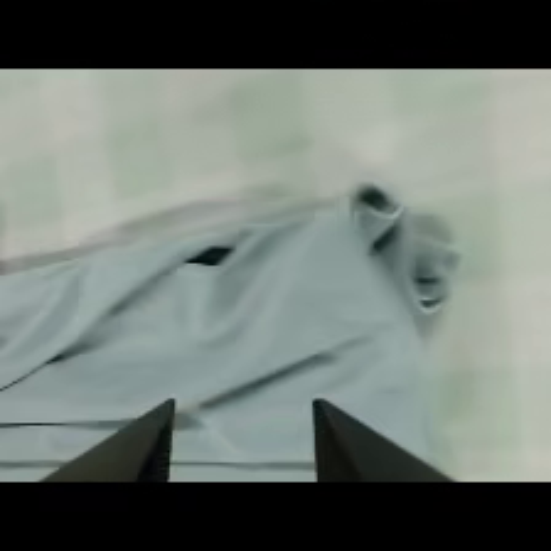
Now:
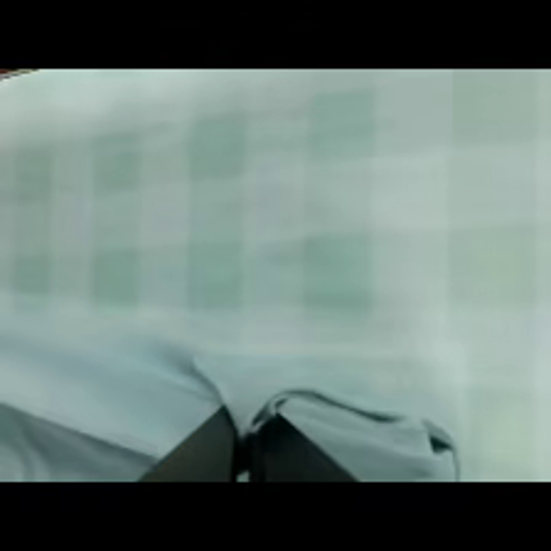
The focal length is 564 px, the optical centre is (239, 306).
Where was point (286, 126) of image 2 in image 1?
out of view
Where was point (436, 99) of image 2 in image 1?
out of view
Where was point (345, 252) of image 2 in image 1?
[276, 96]
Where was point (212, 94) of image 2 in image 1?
out of view
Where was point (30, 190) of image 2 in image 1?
out of view
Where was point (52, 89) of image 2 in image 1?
out of view
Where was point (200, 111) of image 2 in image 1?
out of view
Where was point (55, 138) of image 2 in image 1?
out of view
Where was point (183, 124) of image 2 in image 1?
out of view
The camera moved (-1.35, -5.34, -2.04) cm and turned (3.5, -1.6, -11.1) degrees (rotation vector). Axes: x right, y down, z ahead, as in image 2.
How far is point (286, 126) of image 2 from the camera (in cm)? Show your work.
Match in image 1: out of view, so can't triangulate
Depth by eye ~ 33.3 cm
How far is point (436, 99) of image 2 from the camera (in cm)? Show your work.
Match in image 1: out of view, so can't triangulate
Depth by eye ~ 29.5 cm
